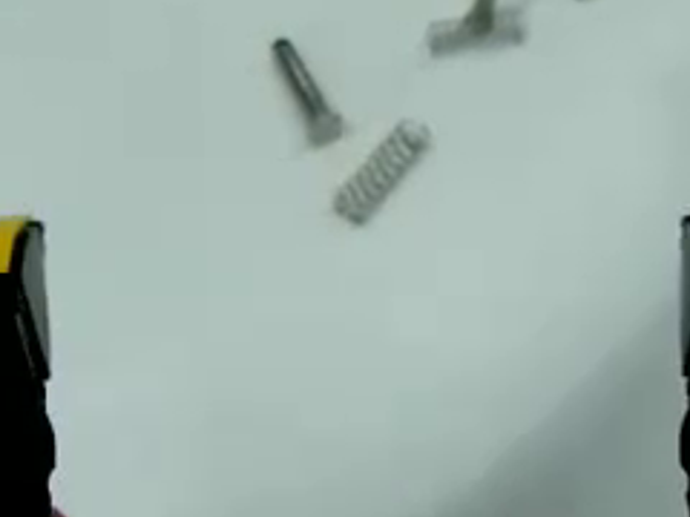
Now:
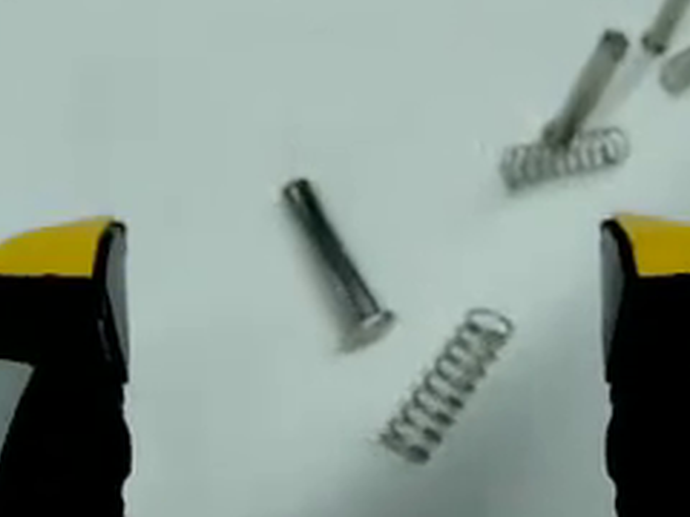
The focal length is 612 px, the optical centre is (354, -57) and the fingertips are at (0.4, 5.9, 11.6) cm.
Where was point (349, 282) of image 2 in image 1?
[312, 98]
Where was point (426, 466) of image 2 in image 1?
[363, 229]
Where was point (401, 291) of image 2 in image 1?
[351, 106]
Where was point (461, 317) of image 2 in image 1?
[393, 125]
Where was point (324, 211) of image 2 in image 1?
[300, 62]
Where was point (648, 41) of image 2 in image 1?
out of view
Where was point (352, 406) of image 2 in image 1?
[309, 187]
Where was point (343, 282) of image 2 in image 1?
[308, 98]
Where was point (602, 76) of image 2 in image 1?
out of view
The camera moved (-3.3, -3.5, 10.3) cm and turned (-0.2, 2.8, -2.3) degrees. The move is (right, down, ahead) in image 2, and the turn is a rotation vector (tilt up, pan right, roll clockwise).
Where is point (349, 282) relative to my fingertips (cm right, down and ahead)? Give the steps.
Same point in image 1: (312, 98)
Lens distortion: too large to triangulate
Estimated depth ≈ 16.4 cm
Right of the camera ≈ -0.1 cm
Down from the camera ≈ 10.2 cm
From the fingertips = (right, down, depth) − fingertips = (-0.1, 10.2, 16.4) − (0.4, 5.9, 11.6) = (-0.5, 4.3, 4.8) cm
Between the fingers? no
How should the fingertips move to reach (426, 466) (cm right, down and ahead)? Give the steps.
Same point in image 1: (363, 229)
Lens distortion: too large to triangulate
Estimated depth ≈ 12.5 cm
Right of the camera ≈ 2.1 cm
Down from the camera ≈ 14.9 cm
From the fingertips = (right, down, depth) − fingertips = (2.1, 14.9, 12.5) − (0.4, 5.9, 11.6) = (1.7, 9.0, 0.9) cm
Between the fingers? no
